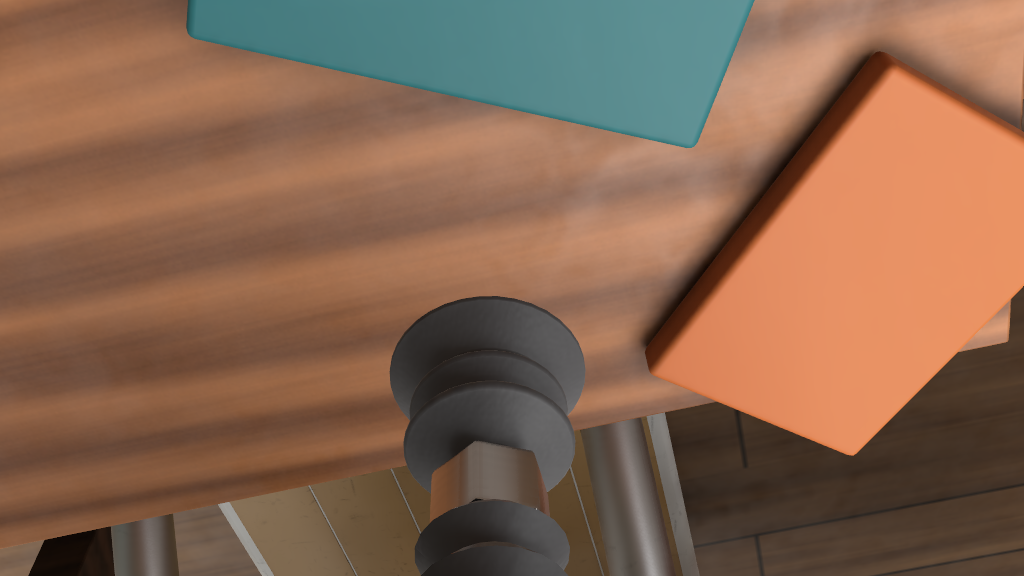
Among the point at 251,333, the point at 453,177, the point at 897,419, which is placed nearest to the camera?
the point at 453,177

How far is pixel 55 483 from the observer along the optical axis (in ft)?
1.735

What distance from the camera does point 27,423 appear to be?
503mm

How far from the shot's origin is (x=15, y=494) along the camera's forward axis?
533 mm

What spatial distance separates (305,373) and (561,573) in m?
0.412

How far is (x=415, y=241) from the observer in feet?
1.469

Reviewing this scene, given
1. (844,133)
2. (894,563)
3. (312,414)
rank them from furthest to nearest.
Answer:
(894,563), (312,414), (844,133)

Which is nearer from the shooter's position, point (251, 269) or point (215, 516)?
point (251, 269)

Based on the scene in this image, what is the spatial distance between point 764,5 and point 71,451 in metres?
0.410

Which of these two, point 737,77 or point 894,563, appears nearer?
point 737,77

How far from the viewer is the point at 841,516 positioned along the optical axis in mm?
1355

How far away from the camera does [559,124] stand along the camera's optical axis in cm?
41.6

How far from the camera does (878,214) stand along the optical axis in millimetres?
424

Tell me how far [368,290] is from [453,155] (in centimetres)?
8.3

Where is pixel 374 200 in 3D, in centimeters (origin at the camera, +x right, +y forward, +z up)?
(-6.1, 43.5, 3.9)

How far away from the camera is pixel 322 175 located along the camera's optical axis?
1.399 ft

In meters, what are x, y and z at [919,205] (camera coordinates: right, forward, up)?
(0.177, 0.422, 0.036)

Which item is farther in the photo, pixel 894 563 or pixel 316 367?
pixel 894 563

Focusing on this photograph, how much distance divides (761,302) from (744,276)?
0.018m

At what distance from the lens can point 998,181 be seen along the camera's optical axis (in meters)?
0.417

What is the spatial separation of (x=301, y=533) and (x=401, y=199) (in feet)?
2.597

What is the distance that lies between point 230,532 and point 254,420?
90.1 centimetres

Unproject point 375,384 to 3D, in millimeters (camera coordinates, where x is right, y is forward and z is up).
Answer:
(-70, 496, -49)
